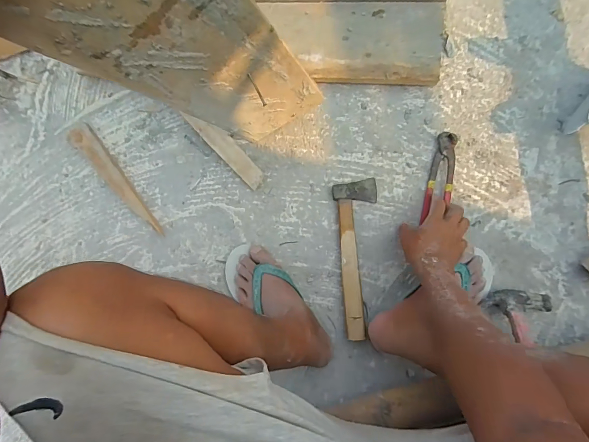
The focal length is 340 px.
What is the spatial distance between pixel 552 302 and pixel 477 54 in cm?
49.8

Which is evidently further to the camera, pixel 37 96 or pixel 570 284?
pixel 37 96

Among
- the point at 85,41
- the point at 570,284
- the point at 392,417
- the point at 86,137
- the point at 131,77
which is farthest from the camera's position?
the point at 86,137

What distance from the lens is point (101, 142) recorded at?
2.482ft

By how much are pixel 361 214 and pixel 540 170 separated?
13.53 inches

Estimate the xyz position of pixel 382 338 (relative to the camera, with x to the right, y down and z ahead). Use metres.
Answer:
(0.150, 0.200, 0.586)

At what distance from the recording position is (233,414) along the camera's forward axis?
0.931ft

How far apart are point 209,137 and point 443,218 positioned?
484 mm

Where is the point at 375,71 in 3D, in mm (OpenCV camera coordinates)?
(163, -298, 687)

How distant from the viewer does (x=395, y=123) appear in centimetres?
70.0

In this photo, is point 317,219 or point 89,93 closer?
point 317,219

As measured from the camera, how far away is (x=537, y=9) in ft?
2.216

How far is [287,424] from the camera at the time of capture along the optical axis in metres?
0.308

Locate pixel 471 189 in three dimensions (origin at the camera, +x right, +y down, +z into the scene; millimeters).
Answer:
(343, -61, 667)

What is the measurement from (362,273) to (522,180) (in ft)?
1.139

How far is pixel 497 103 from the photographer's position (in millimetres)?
674

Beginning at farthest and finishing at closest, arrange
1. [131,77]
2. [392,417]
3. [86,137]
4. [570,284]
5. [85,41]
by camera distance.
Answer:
[86,137] → [570,284] → [392,417] → [131,77] → [85,41]

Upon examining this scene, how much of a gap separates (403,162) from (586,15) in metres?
0.444

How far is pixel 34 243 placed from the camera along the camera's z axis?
758 millimetres

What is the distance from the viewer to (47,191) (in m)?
0.776

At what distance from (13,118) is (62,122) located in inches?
5.00

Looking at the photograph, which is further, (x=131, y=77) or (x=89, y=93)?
(x=89, y=93)

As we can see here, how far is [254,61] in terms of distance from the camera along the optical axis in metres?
0.467
